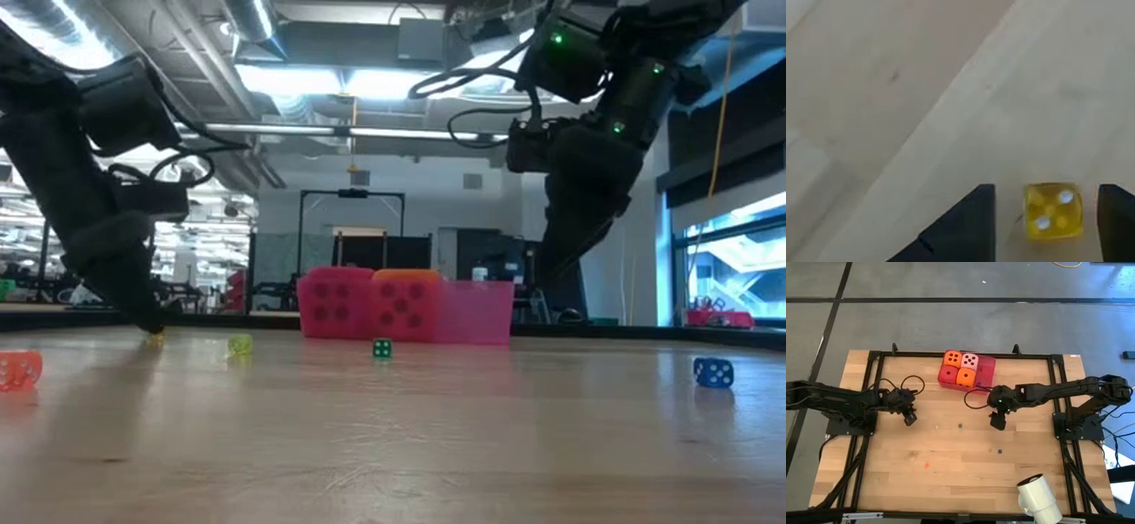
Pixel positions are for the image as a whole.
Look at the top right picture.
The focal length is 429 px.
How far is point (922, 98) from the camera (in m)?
0.126
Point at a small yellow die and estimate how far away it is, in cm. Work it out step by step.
Pixel: (1050, 212)
Opposite edges: (1023, 211), (1082, 211)
Size in the image = 1082 - 1023 = 59 px
Physical size ~ 1.6 cm
Depth = focal length * physical size / size in the image = 429 * 1.6 / 59 = 11.6 cm
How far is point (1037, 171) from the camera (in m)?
0.124
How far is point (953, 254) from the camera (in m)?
0.069
